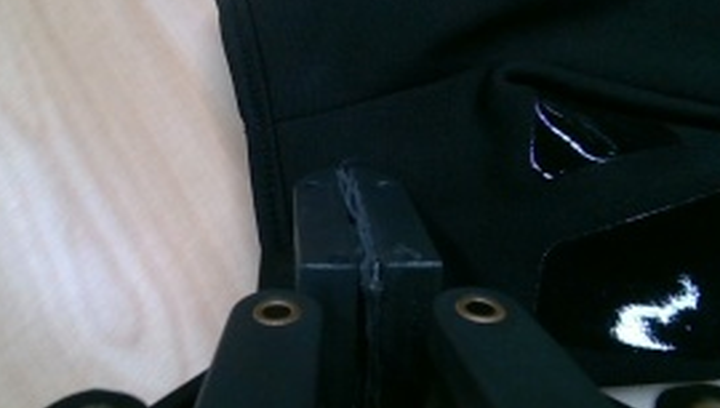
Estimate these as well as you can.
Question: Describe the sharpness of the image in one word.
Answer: Soft

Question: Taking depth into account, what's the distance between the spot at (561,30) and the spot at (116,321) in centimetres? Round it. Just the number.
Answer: 11

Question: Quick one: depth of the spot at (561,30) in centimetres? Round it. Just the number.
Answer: 12

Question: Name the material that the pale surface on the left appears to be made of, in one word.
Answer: Wood

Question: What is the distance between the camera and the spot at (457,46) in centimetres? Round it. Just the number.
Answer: 12

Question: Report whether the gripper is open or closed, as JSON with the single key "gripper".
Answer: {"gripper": "closed"}

